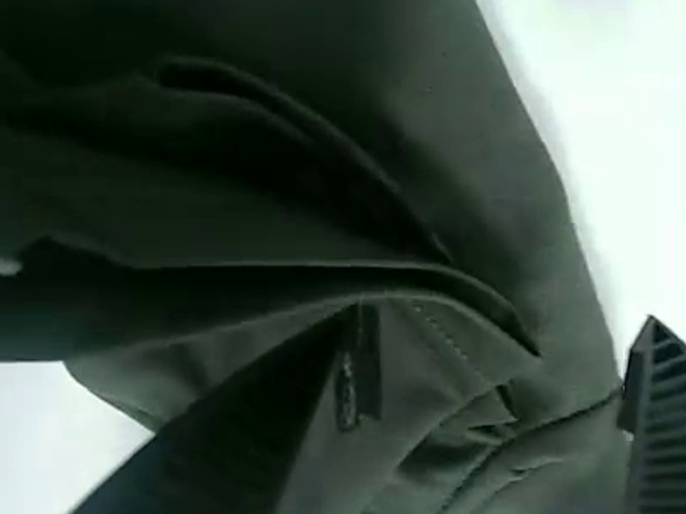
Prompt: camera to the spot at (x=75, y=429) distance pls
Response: About 20.1 cm

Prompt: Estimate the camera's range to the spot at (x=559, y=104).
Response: About 15.7 cm

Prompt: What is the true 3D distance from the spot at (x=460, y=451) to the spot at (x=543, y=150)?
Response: About 7.8 cm

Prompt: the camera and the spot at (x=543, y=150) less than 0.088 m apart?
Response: No

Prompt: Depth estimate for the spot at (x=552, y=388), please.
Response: About 17.9 cm

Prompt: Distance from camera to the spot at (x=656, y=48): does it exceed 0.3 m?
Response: No

